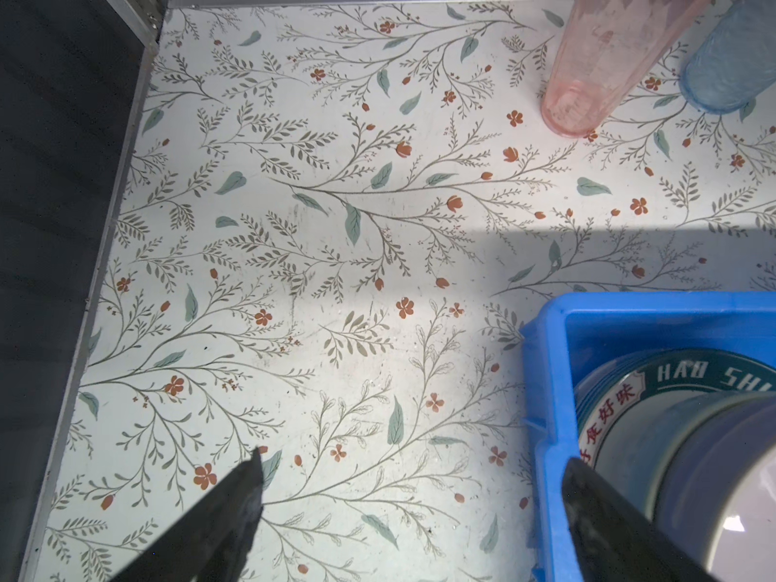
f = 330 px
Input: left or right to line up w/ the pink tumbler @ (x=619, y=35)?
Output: right
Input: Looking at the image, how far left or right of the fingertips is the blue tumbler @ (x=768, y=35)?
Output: 11.2 inches right
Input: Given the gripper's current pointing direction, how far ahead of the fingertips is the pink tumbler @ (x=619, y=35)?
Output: approximately 8.2 inches
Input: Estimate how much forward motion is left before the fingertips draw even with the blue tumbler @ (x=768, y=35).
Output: approximately 9.7 inches
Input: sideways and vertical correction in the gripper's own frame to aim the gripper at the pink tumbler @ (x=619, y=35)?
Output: 5.8 inches right, then 5.3 inches up
